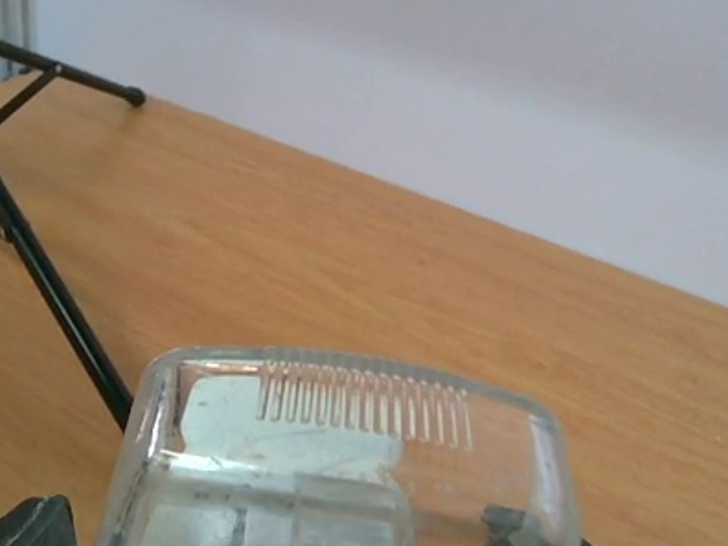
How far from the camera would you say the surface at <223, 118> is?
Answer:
72.8 cm
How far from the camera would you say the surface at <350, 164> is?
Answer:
68.5 cm
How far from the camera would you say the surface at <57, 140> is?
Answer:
62.8 cm
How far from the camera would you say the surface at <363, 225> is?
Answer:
59.9 cm
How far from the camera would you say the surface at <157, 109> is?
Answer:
73.0 cm
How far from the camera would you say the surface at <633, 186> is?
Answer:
58.5 cm
